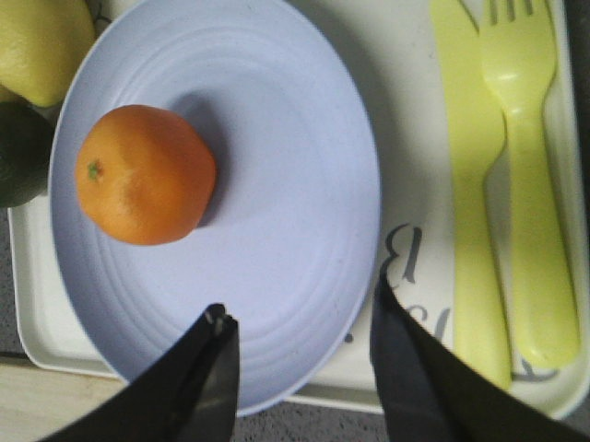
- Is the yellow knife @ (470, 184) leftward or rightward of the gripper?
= right
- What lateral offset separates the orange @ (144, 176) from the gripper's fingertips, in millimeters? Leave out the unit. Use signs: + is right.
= -71
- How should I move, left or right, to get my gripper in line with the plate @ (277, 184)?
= left
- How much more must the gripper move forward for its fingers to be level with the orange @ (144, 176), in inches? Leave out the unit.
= 4.0
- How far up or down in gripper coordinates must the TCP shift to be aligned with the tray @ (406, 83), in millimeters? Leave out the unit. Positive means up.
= 52
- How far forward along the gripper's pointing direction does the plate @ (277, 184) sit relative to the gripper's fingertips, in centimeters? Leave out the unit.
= 13.3
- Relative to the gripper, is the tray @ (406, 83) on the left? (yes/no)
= No.
